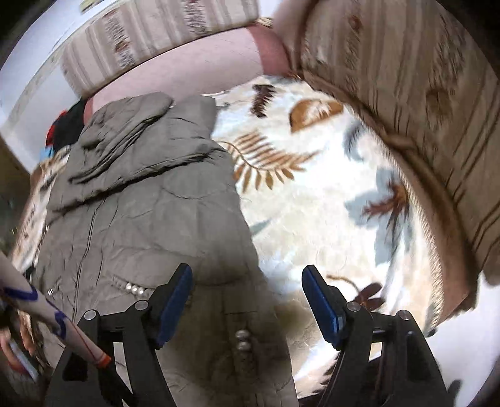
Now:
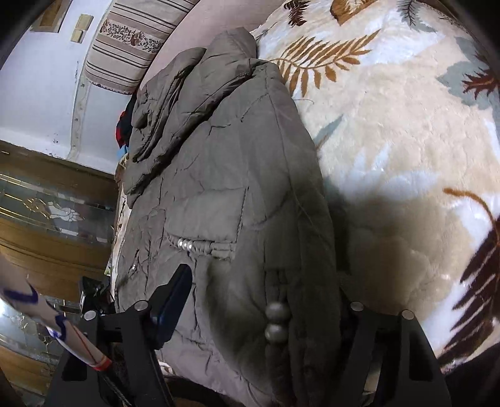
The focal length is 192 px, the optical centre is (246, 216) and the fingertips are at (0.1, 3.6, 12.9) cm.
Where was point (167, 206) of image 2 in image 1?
[104, 246]
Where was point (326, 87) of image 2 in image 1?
[262, 191]
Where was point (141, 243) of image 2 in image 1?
[66, 271]
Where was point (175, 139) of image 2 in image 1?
[120, 181]
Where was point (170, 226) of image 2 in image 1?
[116, 268]
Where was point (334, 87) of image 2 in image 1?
[269, 193]
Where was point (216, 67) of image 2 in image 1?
[182, 135]
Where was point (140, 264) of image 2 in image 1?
[63, 293]
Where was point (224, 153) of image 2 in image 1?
[179, 223]
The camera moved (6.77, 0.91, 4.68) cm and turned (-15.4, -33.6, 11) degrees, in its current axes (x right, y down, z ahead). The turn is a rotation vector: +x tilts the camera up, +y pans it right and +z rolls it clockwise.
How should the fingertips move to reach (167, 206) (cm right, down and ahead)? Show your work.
Same point in image 1: (104, 246)
Lens distortion: too large to triangulate
Depth ~ 24.9 cm
Right of the camera ~ -11.0 cm
Down from the camera ~ -1.3 cm
From the fingertips = (right, down, depth) - fingertips = (-11.0, -1.3, 24.9) - (0.1, 3.6, 12.9) = (-11.1, -4.9, 12.0) cm
Between the fingers? no
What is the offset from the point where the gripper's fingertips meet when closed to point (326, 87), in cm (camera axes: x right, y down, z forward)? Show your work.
Same point in image 1: (262, 191)
Lens distortion: too large to triangulate
Depth ~ 13.8 cm
Right of the camera ~ 7.4 cm
Down from the camera ~ -12.0 cm
From the fingertips = (right, down, depth) - fingertips = (7.4, -12.0, 13.8) - (0.1, 3.6, 12.9) = (7.3, -15.6, 0.9) cm
Between the fingers? no
